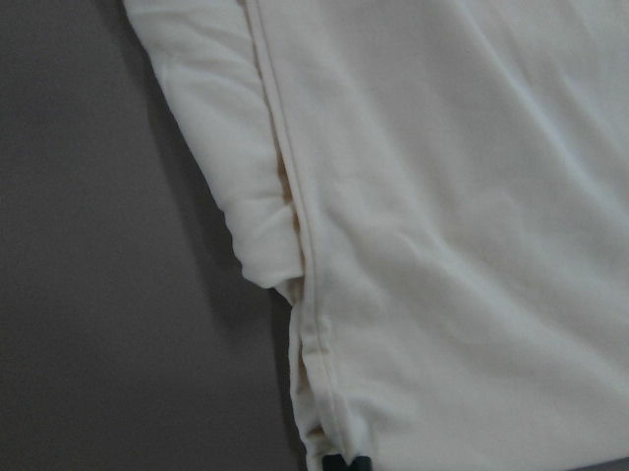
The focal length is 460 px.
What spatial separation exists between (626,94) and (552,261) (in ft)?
0.312

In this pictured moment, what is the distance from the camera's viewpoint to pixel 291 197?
169 mm

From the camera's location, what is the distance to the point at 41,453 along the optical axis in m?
0.147

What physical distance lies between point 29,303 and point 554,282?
0.208 metres

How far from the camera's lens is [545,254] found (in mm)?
205

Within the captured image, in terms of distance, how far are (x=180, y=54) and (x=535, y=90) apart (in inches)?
6.21

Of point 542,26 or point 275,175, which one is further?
point 542,26

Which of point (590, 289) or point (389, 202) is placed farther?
point (590, 289)

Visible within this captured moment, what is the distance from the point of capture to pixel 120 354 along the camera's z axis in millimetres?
155

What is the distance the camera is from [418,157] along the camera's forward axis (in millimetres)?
194

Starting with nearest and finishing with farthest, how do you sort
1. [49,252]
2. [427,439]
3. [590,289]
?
[49,252]
[427,439]
[590,289]

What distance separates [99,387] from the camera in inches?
6.02

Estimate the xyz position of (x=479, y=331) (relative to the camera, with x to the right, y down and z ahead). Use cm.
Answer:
(6.7, 3.8, 18.7)

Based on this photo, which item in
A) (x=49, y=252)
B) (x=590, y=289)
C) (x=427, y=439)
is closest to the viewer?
(x=49, y=252)

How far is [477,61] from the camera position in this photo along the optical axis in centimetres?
20.1

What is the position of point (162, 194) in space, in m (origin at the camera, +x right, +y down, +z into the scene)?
(-0.054, -0.016, 0.163)

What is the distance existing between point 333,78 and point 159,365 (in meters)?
0.127

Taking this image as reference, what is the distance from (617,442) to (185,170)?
21.8cm

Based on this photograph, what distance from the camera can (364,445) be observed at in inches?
6.48

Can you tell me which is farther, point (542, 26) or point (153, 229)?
point (542, 26)

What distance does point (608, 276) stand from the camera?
21.3cm

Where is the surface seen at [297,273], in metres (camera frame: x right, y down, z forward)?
(-0.006, 0.012, 0.163)

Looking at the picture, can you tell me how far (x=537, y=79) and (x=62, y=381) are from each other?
23.1 cm
